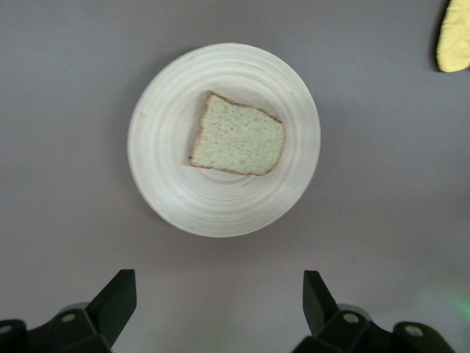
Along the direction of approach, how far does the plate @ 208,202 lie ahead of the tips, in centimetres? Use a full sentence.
The approach-axis offset between the TCP and the plate @ 208,202 is 32.1 cm.
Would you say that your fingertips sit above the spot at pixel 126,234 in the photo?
No.
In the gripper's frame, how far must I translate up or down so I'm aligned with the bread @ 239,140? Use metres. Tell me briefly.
Move 0.099 m up.
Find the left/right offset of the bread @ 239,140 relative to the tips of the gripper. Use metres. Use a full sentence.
The left/right gap between the gripper fingers and the bread @ 239,140 measures 0.012 m right.
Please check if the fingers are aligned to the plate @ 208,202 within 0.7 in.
no
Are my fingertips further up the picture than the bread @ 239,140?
No.
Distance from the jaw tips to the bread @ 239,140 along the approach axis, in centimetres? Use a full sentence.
In the pointing direction, the distance still to close between the jaws and the bread @ 239,140 is 29.6 cm.
